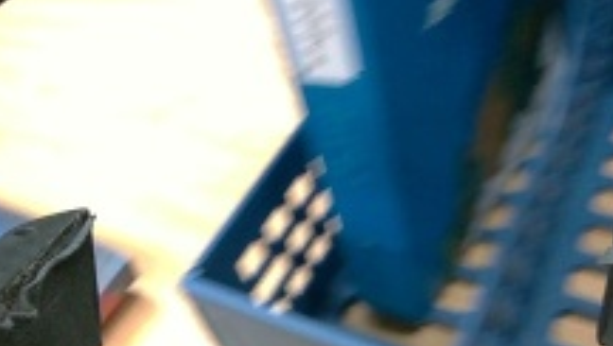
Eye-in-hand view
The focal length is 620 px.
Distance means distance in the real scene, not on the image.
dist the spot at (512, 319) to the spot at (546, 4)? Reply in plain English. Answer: Estimated: 0.155 m.
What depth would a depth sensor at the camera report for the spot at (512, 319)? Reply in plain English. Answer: It's roughly 0.225 m from the lens.
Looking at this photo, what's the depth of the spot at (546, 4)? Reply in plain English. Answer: Looks like 0.295 m.
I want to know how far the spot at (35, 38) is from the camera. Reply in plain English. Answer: Roughly 0.531 m from the viewpoint.
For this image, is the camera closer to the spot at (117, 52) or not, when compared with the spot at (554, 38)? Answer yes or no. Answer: no
